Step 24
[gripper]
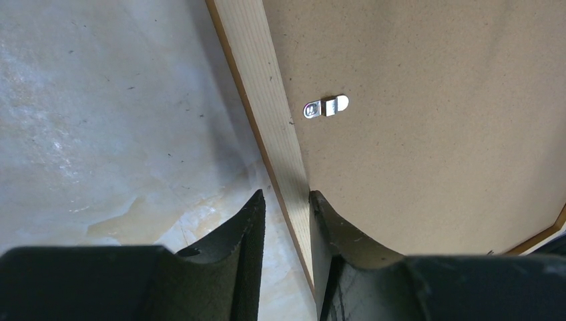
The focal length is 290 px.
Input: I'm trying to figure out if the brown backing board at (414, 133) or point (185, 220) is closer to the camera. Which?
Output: point (185, 220)
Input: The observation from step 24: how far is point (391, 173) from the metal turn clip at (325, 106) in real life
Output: 80 millimetres
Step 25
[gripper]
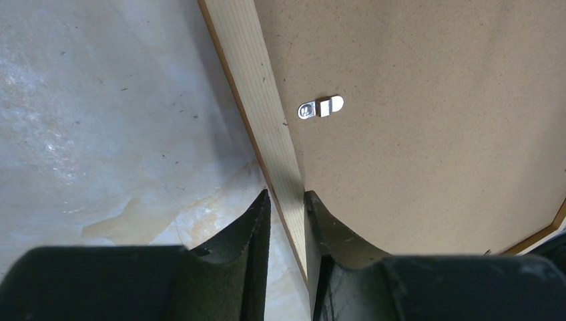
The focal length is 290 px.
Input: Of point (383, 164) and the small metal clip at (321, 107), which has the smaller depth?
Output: the small metal clip at (321, 107)
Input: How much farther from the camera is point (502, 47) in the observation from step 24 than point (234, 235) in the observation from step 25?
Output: 87 millimetres
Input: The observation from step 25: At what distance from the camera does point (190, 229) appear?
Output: 157 millimetres
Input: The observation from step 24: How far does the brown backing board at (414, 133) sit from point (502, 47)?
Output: 74 millimetres
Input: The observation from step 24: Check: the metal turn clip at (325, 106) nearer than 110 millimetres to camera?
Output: nope
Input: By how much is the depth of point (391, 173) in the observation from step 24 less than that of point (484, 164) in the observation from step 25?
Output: 48 millimetres
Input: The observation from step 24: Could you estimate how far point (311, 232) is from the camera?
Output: 139 millimetres
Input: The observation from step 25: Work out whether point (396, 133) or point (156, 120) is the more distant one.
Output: point (396, 133)
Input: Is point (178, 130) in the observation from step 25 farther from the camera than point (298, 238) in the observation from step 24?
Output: nope
